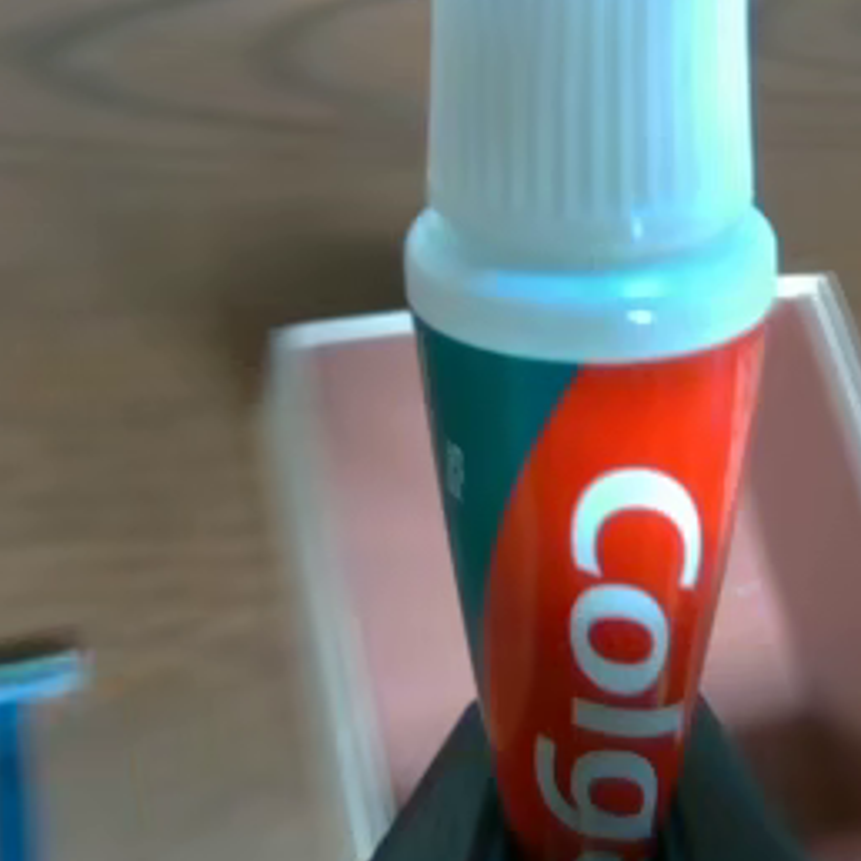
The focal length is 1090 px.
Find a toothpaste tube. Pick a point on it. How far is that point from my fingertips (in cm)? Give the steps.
Where the fingertips would meet: at (549, 749), depth ≈ 9.5 cm
Toothpaste tube: at (592, 235), depth ≈ 5.4 cm
Forward = object depth − fingertip depth = 5.4 − 9.5 = -4.1 cm
Right of the fingertips ≈ 0.3 cm
Down from the fingertips ≈ -4.0 cm
Straight-line distance = √(forward² + right² + down²) = √((-4.1)² + 0.3² + (-4.0)²) = 5.7 cm
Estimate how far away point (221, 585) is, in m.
0.372
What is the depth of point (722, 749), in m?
0.079
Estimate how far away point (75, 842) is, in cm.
33.0
